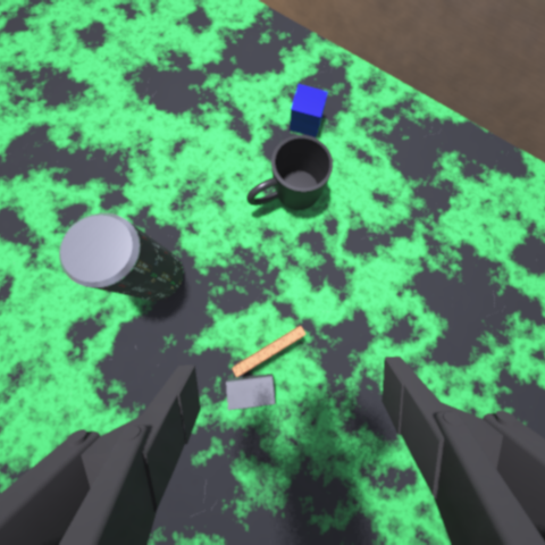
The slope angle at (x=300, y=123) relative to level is 90°.
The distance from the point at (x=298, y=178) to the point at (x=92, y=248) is 258 mm.
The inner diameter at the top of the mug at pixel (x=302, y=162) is 64 mm.
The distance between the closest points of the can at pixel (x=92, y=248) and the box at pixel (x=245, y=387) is 124 mm.
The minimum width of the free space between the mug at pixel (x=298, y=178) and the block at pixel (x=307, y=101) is 50 mm.
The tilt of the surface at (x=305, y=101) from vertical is 90°.
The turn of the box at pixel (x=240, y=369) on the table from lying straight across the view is 30°.
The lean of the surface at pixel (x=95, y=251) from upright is 90°.
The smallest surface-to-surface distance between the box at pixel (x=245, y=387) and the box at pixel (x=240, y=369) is 7 mm.
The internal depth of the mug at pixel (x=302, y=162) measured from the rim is 62 mm.
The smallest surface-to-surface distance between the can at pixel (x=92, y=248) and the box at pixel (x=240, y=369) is 117 mm.
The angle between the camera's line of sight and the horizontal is 79°.
